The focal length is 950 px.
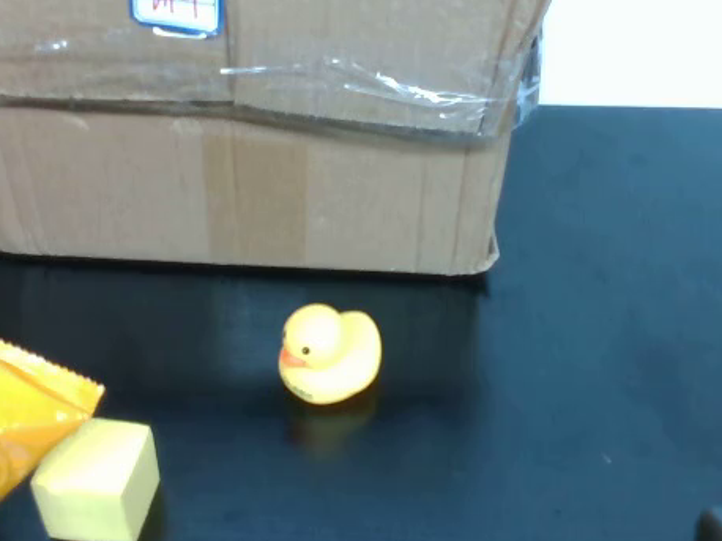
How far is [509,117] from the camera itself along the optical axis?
17.43 inches

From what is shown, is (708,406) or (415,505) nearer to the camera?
(415,505)

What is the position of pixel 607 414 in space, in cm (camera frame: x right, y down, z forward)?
(11.6, 6.8, 44.6)

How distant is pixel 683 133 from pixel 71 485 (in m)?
0.465

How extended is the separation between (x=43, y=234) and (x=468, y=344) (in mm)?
230

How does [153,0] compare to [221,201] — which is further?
[221,201]

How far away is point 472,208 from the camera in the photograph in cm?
48.5

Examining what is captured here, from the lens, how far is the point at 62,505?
368 millimetres

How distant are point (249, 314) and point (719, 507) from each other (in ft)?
0.791

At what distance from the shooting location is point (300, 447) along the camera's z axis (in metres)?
0.423

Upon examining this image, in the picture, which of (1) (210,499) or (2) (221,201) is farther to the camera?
(2) (221,201)

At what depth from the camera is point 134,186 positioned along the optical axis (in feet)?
1.592

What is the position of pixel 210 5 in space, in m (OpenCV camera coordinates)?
(-0.063, -0.111, 0.414)

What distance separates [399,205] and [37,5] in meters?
0.188

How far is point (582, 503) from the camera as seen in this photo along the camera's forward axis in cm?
40.5

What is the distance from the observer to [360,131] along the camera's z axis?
455mm

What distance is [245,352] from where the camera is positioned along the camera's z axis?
46.9 centimetres

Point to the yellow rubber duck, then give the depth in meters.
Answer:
[330, 352], 0.429 meters
